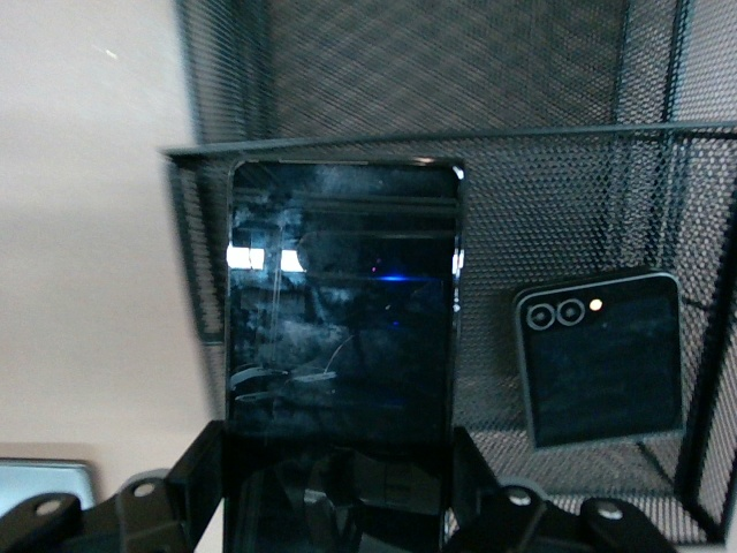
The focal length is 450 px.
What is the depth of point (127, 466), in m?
0.40
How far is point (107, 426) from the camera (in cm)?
38.9
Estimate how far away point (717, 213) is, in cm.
21.2
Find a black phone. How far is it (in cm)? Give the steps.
Position in the image: (597, 336)
Endpoints: (520, 367), (679, 349)
Apparent size = √((679 - 520)² + (367 - 349)²) = 160 px
True size ≈ 7.1 cm
Depth = focal length · true size / apparent size = 450 · 7.1 / 160 = 20.0 cm
